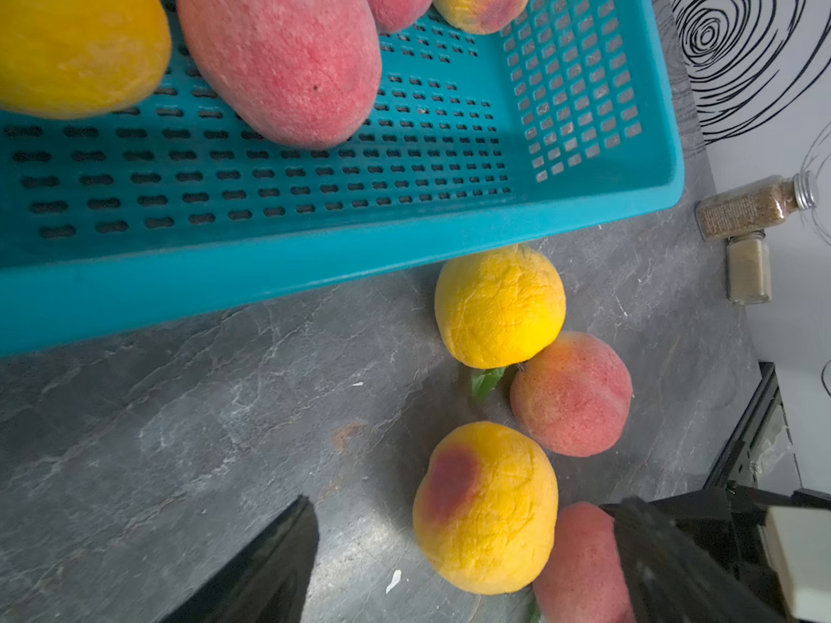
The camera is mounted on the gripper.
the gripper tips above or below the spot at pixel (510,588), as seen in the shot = above
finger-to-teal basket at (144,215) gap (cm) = 17.1
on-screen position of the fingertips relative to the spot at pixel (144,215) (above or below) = below
